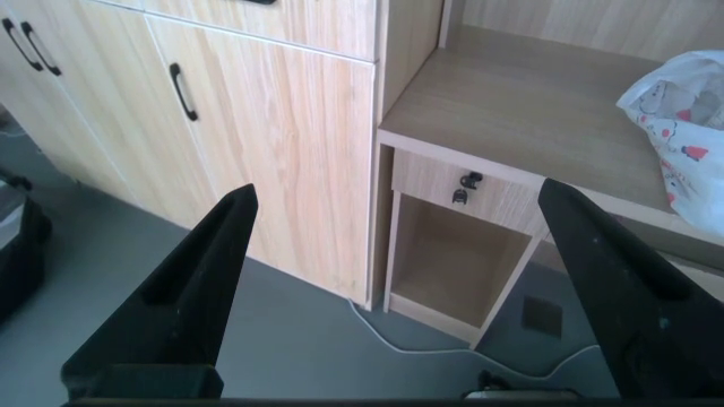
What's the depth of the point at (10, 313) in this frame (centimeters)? The camera is 110.2 cm from the point at (10, 313).
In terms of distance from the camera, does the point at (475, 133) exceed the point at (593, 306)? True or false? true
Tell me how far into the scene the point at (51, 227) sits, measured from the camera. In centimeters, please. 129.7 cm.
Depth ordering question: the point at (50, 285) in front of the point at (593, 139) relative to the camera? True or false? false
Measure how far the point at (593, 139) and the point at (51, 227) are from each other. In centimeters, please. I'd say 164.8 cm.
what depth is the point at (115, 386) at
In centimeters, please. 6.4 cm or so.
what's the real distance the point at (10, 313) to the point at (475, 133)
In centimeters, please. It's about 141.0 cm.
